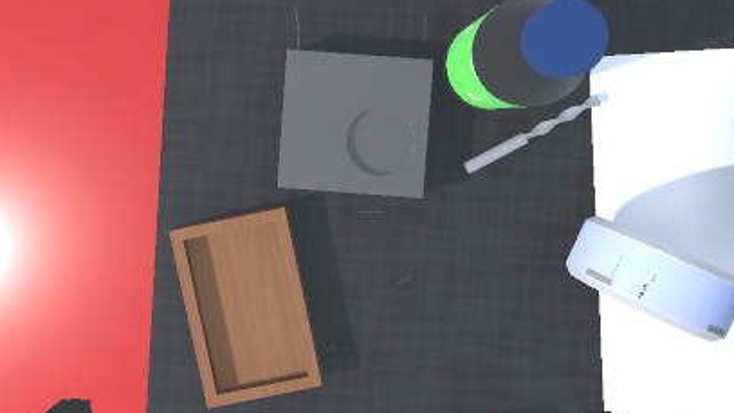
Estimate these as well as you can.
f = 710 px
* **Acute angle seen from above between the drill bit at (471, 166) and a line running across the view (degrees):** 28
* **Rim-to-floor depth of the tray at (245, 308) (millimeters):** 9
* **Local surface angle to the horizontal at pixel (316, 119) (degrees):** 0
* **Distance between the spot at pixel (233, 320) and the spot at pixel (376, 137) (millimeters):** 138
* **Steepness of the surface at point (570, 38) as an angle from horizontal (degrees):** 0
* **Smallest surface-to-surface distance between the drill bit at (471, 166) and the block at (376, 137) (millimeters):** 25
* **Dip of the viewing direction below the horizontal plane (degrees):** 82
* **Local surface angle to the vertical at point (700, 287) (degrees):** 87
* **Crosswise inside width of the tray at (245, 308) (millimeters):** 55
